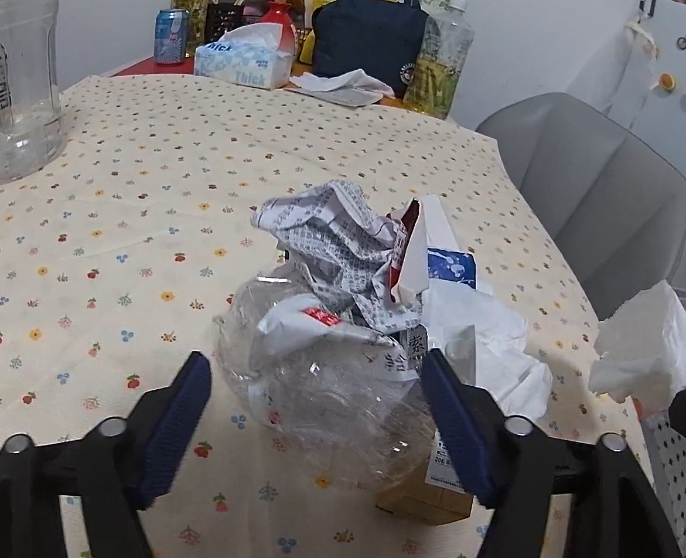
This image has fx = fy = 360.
| range to the surface at column 594, row 396 | 202 mm |
| nearer to lens (the surface at column 590, row 412 / the surface at column 436, row 163) | the surface at column 590, row 412 |
| which farther the surface at column 483, row 323 vs the surface at column 357, row 513 | the surface at column 483, row 323 |
| farther target (the surface at column 341, row 456, the surface at column 150, row 97) | the surface at column 150, row 97 |
